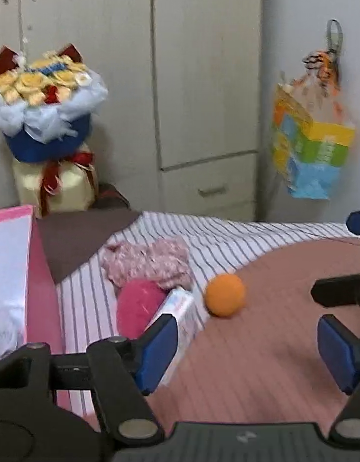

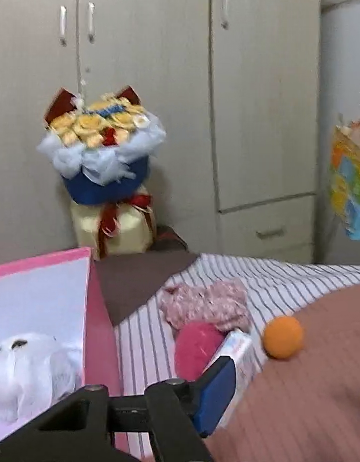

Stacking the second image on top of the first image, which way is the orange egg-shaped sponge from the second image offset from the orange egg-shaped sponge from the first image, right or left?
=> right
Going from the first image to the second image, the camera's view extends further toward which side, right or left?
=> left
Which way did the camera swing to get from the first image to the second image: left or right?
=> left
